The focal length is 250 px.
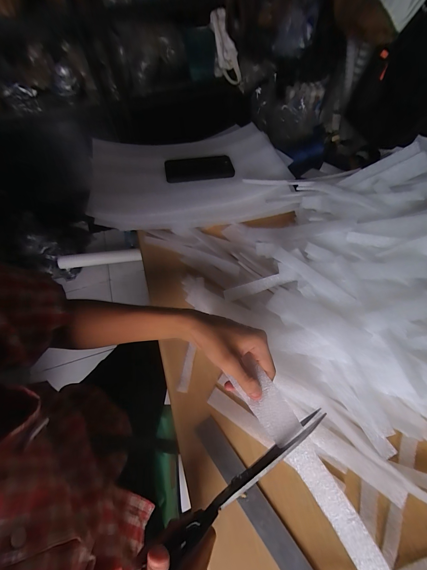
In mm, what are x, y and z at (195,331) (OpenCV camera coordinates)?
(-21, 54, 301)

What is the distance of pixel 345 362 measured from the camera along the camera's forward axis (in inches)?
12.83

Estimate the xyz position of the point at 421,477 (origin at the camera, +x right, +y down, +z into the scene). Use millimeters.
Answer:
(250, 231, 305)

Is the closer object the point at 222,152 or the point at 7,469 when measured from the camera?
the point at 7,469

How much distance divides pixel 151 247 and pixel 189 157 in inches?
9.87

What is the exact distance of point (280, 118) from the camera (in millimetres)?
1171

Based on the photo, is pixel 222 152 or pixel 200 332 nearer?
pixel 200 332

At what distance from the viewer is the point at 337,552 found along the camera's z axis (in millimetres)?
282

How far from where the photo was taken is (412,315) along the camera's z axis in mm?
332

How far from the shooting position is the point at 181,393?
375mm

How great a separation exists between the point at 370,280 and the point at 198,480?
1.155 feet

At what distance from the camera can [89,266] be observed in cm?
137.6

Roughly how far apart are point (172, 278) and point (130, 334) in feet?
0.55

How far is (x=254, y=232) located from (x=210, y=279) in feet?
0.42

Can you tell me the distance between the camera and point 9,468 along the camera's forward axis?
0.21 m

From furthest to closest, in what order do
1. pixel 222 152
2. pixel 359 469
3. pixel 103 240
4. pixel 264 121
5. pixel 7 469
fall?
1. pixel 103 240
2. pixel 264 121
3. pixel 222 152
4. pixel 359 469
5. pixel 7 469

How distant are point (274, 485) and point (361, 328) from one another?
0.22 meters

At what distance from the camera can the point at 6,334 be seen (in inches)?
9.60

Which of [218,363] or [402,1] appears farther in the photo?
[402,1]

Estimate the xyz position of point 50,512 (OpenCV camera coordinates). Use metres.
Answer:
(-0.147, 0.205, 0.230)

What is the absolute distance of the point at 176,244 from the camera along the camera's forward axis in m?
0.51

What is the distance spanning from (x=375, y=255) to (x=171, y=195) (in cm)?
39.2

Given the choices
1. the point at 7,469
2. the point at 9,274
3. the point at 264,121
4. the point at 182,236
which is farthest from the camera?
the point at 264,121
